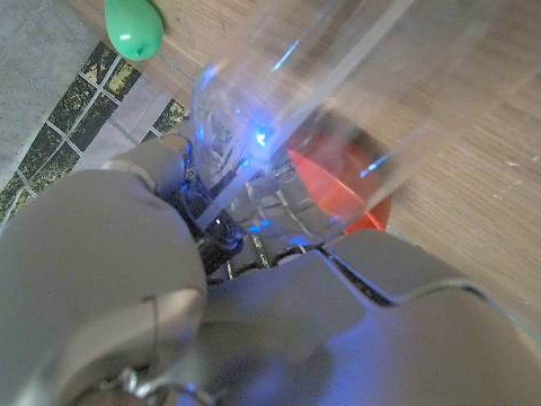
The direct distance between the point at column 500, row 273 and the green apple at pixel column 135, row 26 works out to 47.9 centimetres.
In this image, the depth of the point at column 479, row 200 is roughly 21.4 centimetres.
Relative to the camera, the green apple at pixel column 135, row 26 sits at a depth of 30.1 centimetres.
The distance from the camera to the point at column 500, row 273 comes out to 28.1 centimetres.
